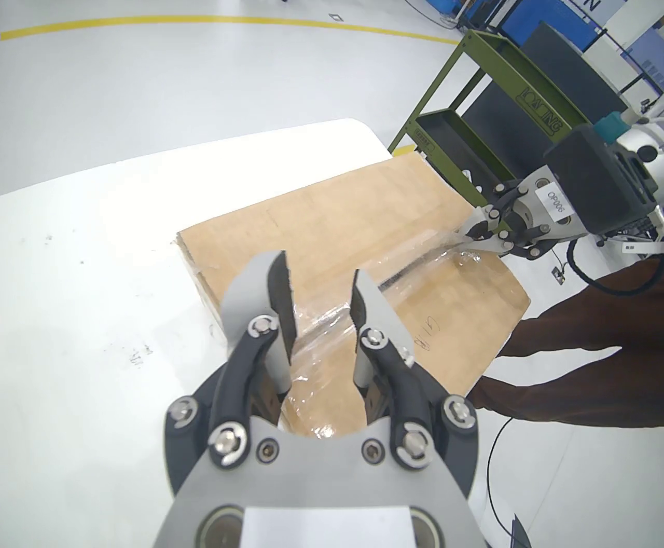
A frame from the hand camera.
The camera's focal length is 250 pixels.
Prompt: The closed brown cardboard box at <358, 234> to the dark brown sleeve at <586, 320>, how far (inches)?
Response: 31.0

Prompt: The spot at pixel <351, 410> to the green metal cart at <508, 78>, how far (inches)?
Response: 40.5

Prompt: The spot at pixel <223, 44> to the spot at pixel <454, 128>, how far (inches)?
Response: 62.2

Prompt: The spot at pixel <407, 384> to the spot at pixel <526, 497>, how far (inches)?
Response: 63.6

Prompt: The spot at pixel <148, 54> to the spot at pixel <336, 263>, how far (inches)?
Response: 76.1

Prompt: Distance of the green metal cart at <508, 78> from the lens (inches)?
Response: 27.4

